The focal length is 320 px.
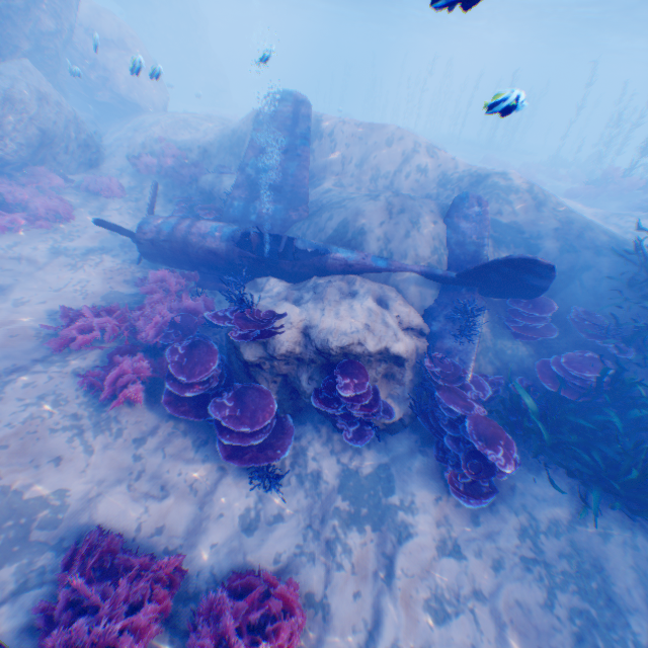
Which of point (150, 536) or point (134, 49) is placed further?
point (134, 49)

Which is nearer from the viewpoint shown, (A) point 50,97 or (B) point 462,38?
(A) point 50,97

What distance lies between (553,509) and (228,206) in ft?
36.1

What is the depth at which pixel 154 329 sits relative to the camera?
7.20 metres

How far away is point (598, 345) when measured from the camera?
25.5 feet

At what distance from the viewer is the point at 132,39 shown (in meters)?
20.0

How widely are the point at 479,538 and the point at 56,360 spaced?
8767 millimetres

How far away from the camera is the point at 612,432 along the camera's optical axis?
6.59m

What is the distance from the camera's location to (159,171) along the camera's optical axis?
48.1ft

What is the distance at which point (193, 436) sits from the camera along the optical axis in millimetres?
6230

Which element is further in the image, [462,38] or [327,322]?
[462,38]

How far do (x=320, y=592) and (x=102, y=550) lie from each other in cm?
312

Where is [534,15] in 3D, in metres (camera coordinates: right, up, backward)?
(22.82, 33.48, -35.19)

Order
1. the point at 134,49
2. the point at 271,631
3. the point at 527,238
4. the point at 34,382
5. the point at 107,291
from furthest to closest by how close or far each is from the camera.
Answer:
the point at 134,49
the point at 527,238
the point at 107,291
the point at 34,382
the point at 271,631

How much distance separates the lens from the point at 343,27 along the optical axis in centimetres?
5962

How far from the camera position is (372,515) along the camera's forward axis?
584 cm

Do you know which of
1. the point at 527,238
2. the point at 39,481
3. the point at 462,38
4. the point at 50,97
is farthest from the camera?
the point at 462,38

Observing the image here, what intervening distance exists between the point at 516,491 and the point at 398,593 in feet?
9.21

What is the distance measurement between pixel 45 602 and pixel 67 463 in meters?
1.95

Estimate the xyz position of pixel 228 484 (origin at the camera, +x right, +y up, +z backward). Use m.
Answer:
(-1.72, -2.89, -5.84)

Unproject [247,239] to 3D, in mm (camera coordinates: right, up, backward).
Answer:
(-1900, 2102, -8055)

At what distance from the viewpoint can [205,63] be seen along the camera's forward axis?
41.4 meters

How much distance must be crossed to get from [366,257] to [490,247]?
146 inches
